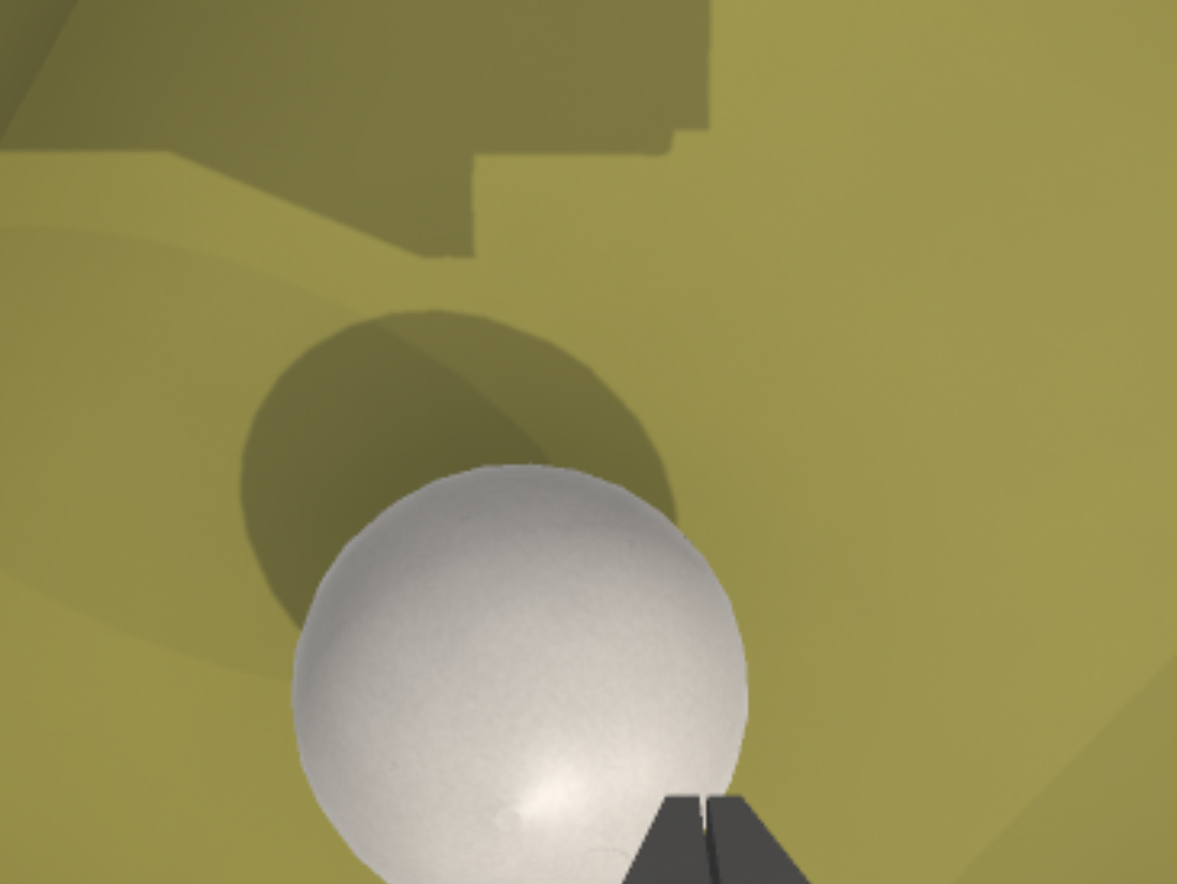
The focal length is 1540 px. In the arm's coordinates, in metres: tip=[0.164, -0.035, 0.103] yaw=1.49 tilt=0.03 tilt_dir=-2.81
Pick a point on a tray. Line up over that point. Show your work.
Tray: at (759, 230)
Going straight down, the gripper lands at: (677, 586)
Error right in the picture: about 0.011 m
Error up in the picture: about 0.032 m
Picture right, in the arm's axes = (cos(yaw), sin(yaw)) = (cos(1.49), sin(1.49)) = (0.081, 0.997)
Picture up, in the arm's axes = (-sin(yaw), cos(yaw)) = (-0.997, 0.081)
Move = error right * picture right + error up * picture up = 0.011 * (0.081, 0.997) + 0.032 * (-0.997, 0.081) = (-0.031, 0.014) m
Target = tip + move = (0.164, -0.035) + (-0.031, 0.014) = (0.133, -0.021) m
Distance to move = sqrt((-0.031)^2 + 0.014^2) = 0.034 m
Already lined up (within 0.02 m)? 0.034 >= 0.02, so no
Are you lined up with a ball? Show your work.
Ball: at (517, 688)
Going straight down, the gripper lands at: (677, 586)
Error right in the picture: about -0.019 m
Error up in the picture: about -0.006 m
Picture right, in the arm's axes = (cos(yaw), sin(yaw)) = (cos(1.49), sin(1.49)) = (0.081, 0.997)
Picture up, in the arm's axes = (-sin(yaw), cos(yaw)) = (-0.997, 0.081)
Move = error right * picture right + error up * picture up = -0.019 * (0.081, 0.997) + (-0.006) * (-0.997, 0.081) = (0.004, -0.019) m
Target = tip + move = (0.164, -0.035) + (0.004, -0.019) = (0.168, -0.054) m
Distance to move = sqrt(0.004^2 + (-0.019)^2) = 0.019 m
Lined up (within 0.02 m)? 0.019 < 0.02, so yes
